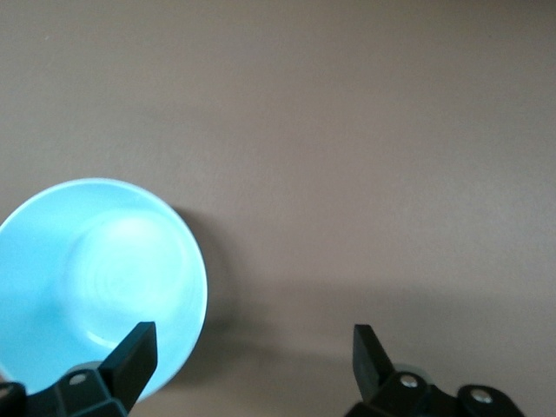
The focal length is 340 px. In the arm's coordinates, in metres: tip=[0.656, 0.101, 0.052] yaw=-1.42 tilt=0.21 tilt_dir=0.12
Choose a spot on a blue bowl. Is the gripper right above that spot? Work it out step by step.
Blue bowl: at (99, 258)
Spot straight below the gripper: (262, 309)
Gap right in the picture ≈ -0.103 m
Gap up in the picture ≈ 0.034 m
Picture right, in the arm's axes = (cos(yaw), sin(yaw)) = (cos(-1.42), sin(-1.42)) = (0.150, -0.989)
Picture up, in the arm's axes = (-sin(yaw), cos(yaw)) = (0.989, 0.150)
Move = gap right * picture right + gap up * picture up = -0.103 * (0.150, -0.989) + 0.034 * (0.989, 0.150) = (0.018, 0.107) m
Goal = tip + move = (0.656, 0.101) + (0.018, 0.107) = (0.674, 0.208) m
Distance to move = sqrt(0.018^2 + 0.107^2) = 0.109 m
Lined up (within 0.02 m)? 0.109 >= 0.02, so no
